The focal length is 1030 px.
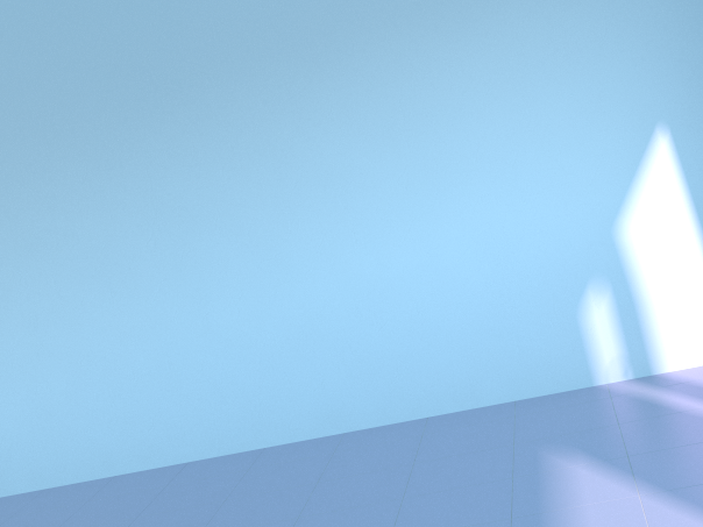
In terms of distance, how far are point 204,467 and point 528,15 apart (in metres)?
2.45

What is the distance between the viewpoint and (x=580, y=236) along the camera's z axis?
4.33 metres

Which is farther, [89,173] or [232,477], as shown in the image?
[89,173]

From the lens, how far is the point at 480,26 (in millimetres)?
4387

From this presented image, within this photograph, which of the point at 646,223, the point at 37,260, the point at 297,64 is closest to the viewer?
the point at 646,223

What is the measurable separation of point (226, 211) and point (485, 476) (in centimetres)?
173

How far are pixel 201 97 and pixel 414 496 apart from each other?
6.78 feet

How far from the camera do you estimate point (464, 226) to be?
4.42 metres

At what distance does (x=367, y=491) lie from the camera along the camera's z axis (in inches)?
150

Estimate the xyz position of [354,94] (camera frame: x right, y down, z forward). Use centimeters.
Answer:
(1, -74, 450)

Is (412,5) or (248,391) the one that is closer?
(412,5)

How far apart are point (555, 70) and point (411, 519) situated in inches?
78.6

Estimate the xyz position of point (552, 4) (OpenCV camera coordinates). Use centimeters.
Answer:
(84, -109, 433)

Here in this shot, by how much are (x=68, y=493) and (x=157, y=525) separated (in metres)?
1.00

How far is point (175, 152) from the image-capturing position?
4.67 metres

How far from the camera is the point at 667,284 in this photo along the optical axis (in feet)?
14.0

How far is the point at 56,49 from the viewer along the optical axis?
4.77m

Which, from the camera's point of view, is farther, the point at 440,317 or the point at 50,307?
the point at 50,307

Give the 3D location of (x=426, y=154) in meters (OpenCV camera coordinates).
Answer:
(0.32, -0.47, 4.44)

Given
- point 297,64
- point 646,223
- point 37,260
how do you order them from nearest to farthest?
1. point 646,223
2. point 297,64
3. point 37,260

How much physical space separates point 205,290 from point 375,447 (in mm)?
1065

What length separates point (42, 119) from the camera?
4.80 meters

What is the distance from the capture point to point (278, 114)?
15.0ft
